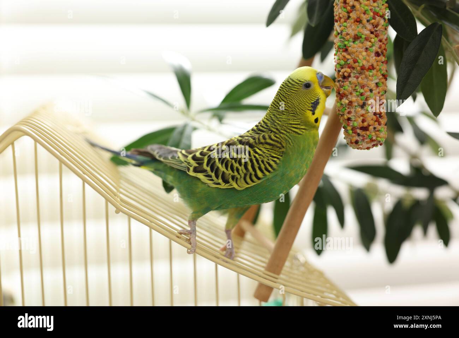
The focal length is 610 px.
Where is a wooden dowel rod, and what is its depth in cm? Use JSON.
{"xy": [300, 203], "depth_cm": 46.2}
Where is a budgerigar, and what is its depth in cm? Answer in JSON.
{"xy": [245, 156], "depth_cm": 44.1}
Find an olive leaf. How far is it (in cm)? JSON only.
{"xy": [417, 60], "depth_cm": 40.9}
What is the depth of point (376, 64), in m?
0.408
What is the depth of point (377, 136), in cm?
41.9
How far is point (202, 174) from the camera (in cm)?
45.4
